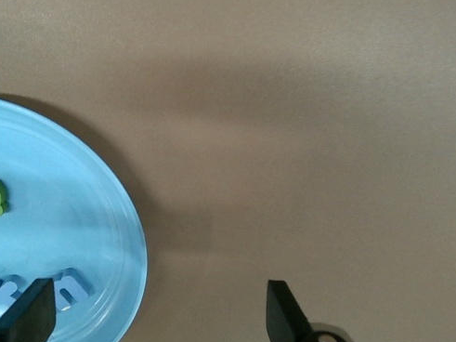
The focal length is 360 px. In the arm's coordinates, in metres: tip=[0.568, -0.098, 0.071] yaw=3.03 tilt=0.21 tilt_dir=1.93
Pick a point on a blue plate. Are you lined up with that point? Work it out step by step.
Blue plate: at (71, 217)
Going straight down, the gripper lands at: (156, 226)
Error right in the image ≈ -0.053 m
Error up in the image ≈ 0.010 m
Image right, in the arm's axes = (cos(yaw), sin(yaw)) = (cos(3.03), sin(3.03)) = (-0.994, 0.111)
Image up, in the arm's axes = (-sin(yaw), cos(yaw)) = (-0.111, -0.994)
Move = error right × image right + error up × image up = -0.053 × (-0.994, 0.111) + 0.010 × (-0.111, -0.994) = (0.052, -0.016) m
Goal = tip + move = (0.568, -0.098) + (0.052, -0.016) = (0.620, -0.114) m
Length of the move = √(0.052² + (-0.016)²) = 0.054 m
Lined up (within 0.02 m)? 0.054 ≥ 0.02, so no
